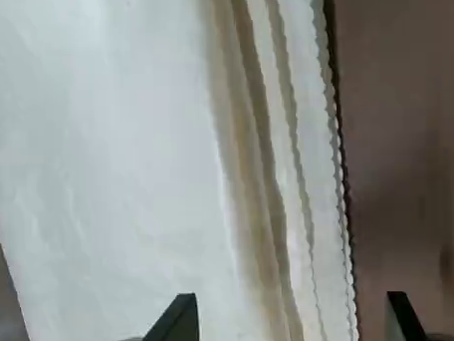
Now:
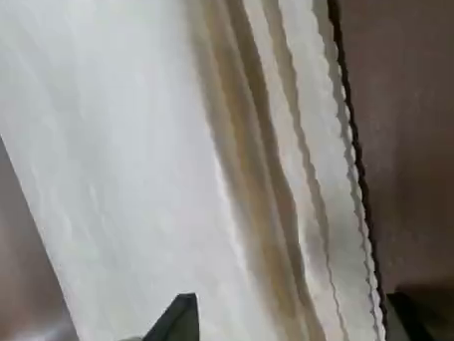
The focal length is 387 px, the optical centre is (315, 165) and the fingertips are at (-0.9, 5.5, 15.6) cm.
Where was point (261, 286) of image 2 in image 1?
[250, 284]
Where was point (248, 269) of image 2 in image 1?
[240, 271]
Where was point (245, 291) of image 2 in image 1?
[234, 289]
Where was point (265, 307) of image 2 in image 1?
[252, 303]
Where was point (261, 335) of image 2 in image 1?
[246, 330]
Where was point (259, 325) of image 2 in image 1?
[244, 320]
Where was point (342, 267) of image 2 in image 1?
[324, 270]
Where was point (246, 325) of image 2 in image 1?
[231, 320]
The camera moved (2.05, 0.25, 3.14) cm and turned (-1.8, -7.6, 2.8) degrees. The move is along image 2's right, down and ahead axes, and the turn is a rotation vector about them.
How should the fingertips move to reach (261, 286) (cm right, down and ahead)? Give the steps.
Match in image 1: (250, 284)
Lens distortion: small
With the camera's turn undone = (250, 284) rotated by (1.8, 7.6, -2.8) degrees = (308, 271)
Disparity in x = 308 - 261 = 47 px
Pixels from centre = 308 - 315 = -7 px
Depth = (focal length * move right - pixels from centre * move ahead) / disparity = (387 * 2.05 - (-7) * 3.14) / 47 = (793.35 - (-21.98)) / 47 = 815.33 / 47 = 17.3 cm
Right of the camera = (x - centre x) * depth / focal length = (261 - 315) * 17.3 / 387 = -2.4 cm
Down from the camera = (y - centre y) * depth / focal length = (286 - 165) * 17.3 / 387 = 5.4 cm
Offset = (right, down, depth) - fingertips = (-2.4, 5.4, 17.3) - (-0.9, 5.5, 15.6) = (-1.5, -0.1, 1.7) cm
Between the fingers? no
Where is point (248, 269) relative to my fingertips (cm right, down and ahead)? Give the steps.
Match in image 1: (240, 271)
Lens distortion: small
With the camera's turn undone = (240, 271) rotated by (1.8, 7.6, -2.8) degrees = (297, 259)
Disparity in x = 297 - 248 = 49 px
Pixels from centre = 297 - 315 = -18 px
Depth = (focal length * move right - pixels from centre * move ahead) / disparity = (387 * 2.05 - (-18) * 3.14) / 49 = (793.35 - (-56.52)) / 49 = 849.87 / 49 = 17.3 cm
Right of the camera = (x - centre x) * depth / focal length = (248 - 315) * 17.3 / 387 = -3.0 cm
Down from the camera = (y - centre y) * depth / focal length = (269 - 165) * 17.3 / 387 = 4.6 cm
Offset = (right, down, depth) - fingertips = (-3.0, 4.6, 17.3) - (-0.9, 5.5, 15.6) = (-2.1, -0.9, 1.7) cm
Between the fingers? no
